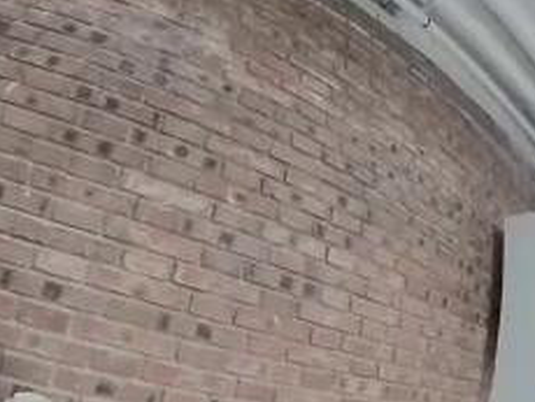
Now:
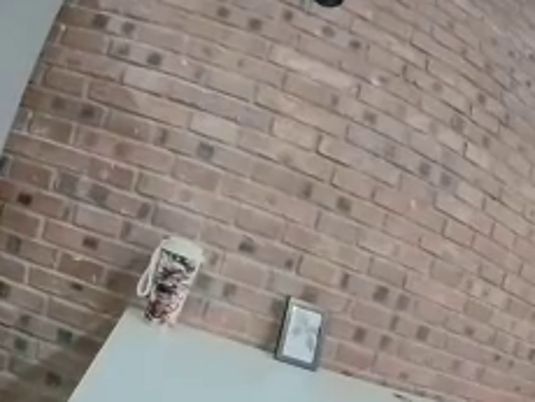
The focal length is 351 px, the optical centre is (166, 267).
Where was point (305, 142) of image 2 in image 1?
[159, 273]
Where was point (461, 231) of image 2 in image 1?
[329, 335]
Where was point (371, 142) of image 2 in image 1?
[229, 264]
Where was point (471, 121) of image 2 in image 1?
[332, 226]
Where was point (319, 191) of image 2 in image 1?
[177, 321]
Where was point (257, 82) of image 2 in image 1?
[106, 212]
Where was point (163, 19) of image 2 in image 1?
[7, 145]
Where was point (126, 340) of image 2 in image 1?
out of view
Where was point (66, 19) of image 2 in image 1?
out of view
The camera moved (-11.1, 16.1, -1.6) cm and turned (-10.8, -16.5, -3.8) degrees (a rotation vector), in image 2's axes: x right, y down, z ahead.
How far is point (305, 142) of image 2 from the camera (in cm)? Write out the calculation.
In image 1: (159, 273)
Lens distortion: too large to triangulate
Depth by eye ≈ 75.3 cm
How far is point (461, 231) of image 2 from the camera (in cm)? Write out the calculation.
In image 1: (329, 335)
Lens distortion: too large to triangulate
Depth by eye ≈ 77.5 cm
